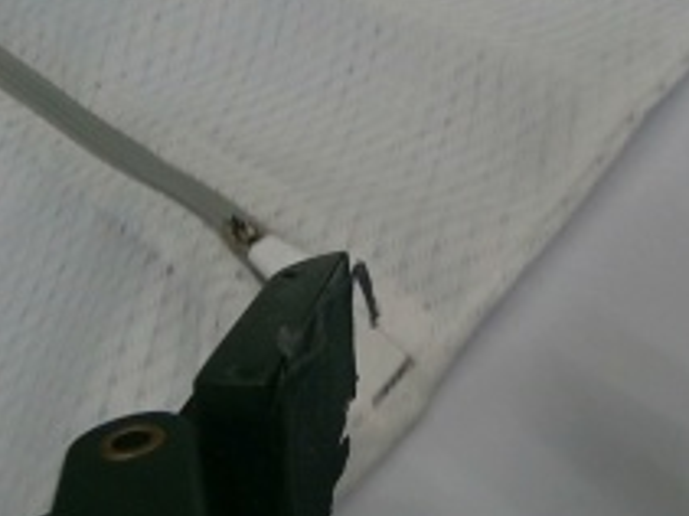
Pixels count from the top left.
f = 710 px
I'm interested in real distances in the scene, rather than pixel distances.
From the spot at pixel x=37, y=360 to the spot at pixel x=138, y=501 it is 5 inches.
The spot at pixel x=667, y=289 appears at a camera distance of 6 inches.
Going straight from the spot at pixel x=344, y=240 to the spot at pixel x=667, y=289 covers 3 inches.
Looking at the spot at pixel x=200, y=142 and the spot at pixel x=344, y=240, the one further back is the spot at pixel x=200, y=142.
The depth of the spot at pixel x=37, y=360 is 7 inches.
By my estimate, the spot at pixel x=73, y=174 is 8 inches from the camera.
